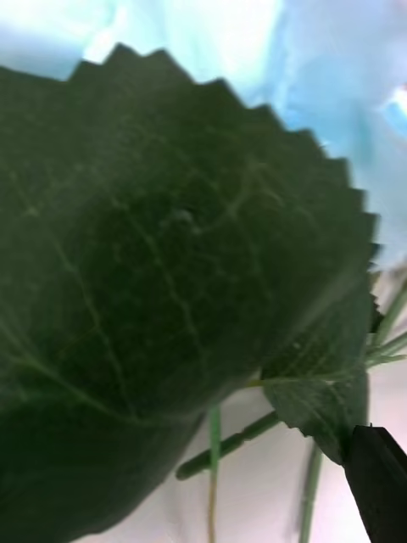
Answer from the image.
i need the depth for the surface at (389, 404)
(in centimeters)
19.0

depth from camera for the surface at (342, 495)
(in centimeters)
19.8

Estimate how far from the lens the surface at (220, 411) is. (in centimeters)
15.3

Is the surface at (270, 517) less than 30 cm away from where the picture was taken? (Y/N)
Y

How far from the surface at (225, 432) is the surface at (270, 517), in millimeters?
72

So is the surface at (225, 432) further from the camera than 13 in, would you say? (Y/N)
N

